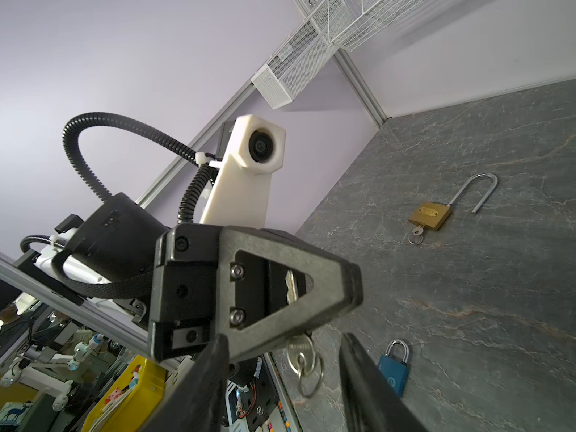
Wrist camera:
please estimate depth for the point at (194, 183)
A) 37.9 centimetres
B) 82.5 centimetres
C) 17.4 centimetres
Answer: C
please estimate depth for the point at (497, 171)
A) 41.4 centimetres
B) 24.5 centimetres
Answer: A
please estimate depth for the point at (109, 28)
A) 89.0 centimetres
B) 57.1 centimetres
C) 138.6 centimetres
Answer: B
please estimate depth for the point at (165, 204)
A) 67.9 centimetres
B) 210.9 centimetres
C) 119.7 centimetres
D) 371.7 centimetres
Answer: A
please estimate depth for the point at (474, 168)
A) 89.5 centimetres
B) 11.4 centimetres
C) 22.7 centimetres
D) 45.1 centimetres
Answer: D
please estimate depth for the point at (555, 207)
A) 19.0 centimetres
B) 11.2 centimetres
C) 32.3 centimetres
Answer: C
